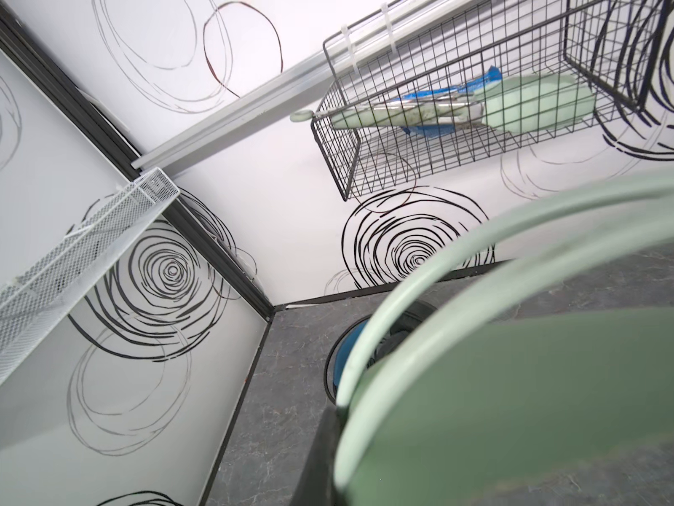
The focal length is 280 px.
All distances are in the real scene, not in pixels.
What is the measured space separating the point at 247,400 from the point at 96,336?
0.286 metres

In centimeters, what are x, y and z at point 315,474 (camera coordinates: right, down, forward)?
(-0.5, 4.8, 6.5)

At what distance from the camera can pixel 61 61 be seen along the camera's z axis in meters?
0.472

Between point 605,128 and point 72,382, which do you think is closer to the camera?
point 605,128

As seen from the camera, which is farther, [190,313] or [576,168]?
[190,313]

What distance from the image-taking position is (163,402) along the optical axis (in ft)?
1.718

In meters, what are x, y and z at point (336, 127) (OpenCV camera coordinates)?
(0.000, -0.113, 0.274)

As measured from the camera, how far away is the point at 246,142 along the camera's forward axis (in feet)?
1.692

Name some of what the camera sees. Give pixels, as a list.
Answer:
- green ear cup [558,394]

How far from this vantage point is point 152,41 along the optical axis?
43.0 cm

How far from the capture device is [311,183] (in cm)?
54.6

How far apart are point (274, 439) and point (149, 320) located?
1.009 ft

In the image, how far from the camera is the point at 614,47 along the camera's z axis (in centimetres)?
33.9

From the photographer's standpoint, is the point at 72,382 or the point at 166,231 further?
the point at 166,231

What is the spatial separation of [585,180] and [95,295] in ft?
2.661

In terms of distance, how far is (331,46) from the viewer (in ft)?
1.158

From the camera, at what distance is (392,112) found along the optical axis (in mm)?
253

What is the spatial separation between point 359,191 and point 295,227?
18.9cm
